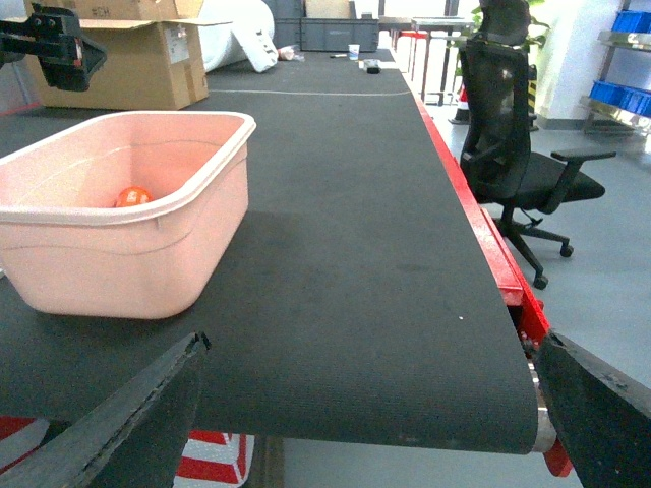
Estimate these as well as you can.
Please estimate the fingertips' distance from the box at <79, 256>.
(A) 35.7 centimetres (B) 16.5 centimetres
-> (A)
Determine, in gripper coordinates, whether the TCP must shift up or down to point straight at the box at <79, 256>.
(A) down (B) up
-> (A)
